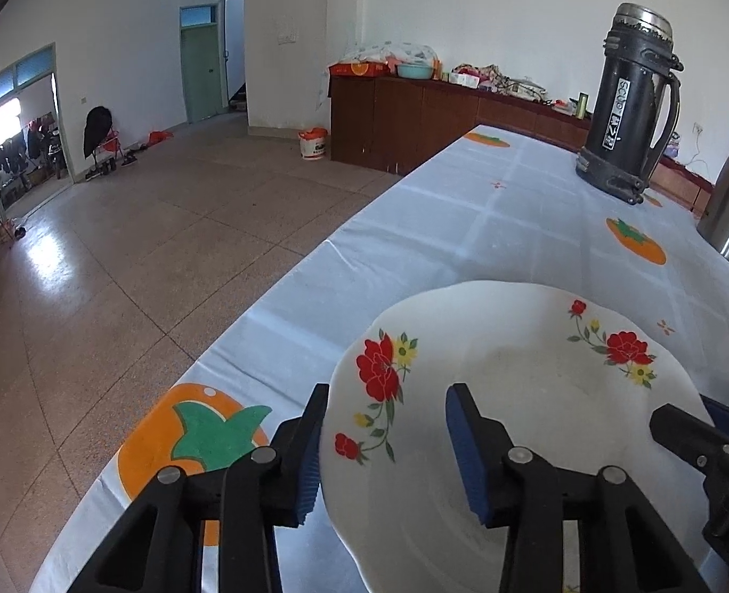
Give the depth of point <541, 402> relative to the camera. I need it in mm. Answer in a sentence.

The distance between the lens and point <541, 402> is 136 mm.

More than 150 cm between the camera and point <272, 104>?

Yes

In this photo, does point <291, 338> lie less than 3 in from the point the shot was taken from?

No

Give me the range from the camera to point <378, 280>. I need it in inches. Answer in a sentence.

The distance from the camera to point <378, 280> is 8.4 in.

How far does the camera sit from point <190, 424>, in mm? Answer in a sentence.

Point <190, 424> sits 136 mm from the camera.

